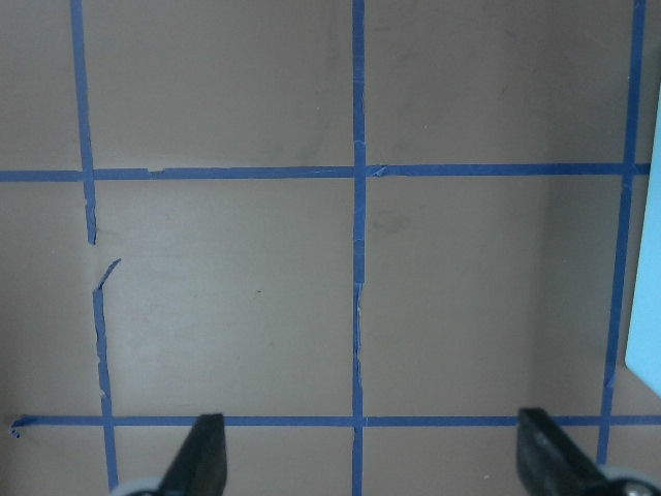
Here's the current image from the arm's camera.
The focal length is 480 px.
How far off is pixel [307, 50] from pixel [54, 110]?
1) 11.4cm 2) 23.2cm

2

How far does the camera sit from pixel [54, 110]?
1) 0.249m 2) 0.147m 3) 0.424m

3

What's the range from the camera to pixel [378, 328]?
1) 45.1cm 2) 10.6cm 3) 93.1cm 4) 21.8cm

1

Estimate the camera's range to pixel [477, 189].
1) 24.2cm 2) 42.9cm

2

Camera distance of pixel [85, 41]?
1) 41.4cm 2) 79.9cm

1

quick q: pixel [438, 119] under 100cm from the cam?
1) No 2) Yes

2

